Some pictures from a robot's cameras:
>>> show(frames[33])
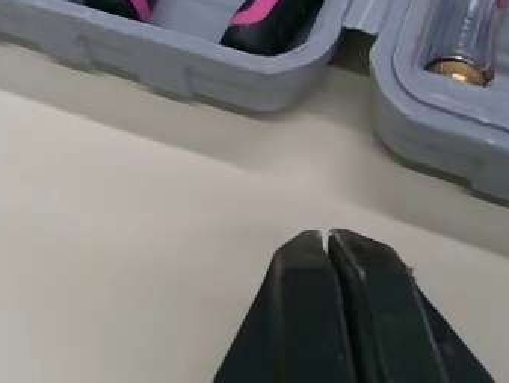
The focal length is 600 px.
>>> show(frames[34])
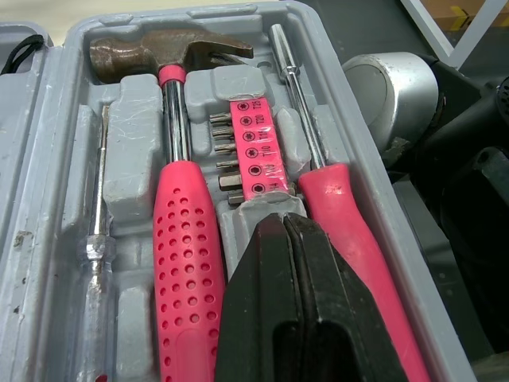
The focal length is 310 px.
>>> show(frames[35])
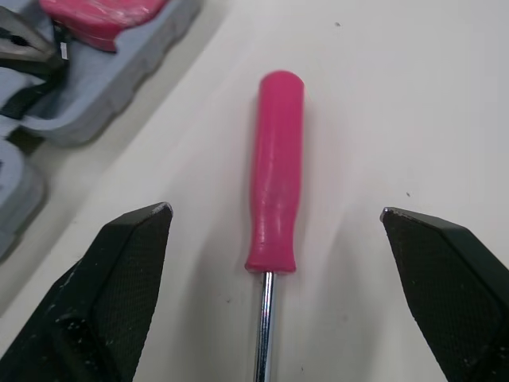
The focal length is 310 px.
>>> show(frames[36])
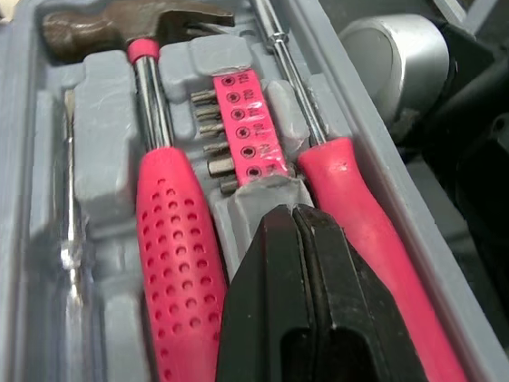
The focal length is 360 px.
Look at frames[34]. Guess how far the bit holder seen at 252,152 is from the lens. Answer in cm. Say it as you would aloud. Twelve centimetres
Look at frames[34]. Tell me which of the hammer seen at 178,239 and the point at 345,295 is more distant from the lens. The hammer seen at 178,239
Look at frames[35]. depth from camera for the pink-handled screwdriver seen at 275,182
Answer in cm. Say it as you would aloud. Twelve centimetres
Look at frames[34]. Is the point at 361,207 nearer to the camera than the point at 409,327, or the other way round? The point at 409,327
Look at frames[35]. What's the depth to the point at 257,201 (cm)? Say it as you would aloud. Twelve centimetres
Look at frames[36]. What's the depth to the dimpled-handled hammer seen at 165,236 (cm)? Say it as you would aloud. Ten centimetres
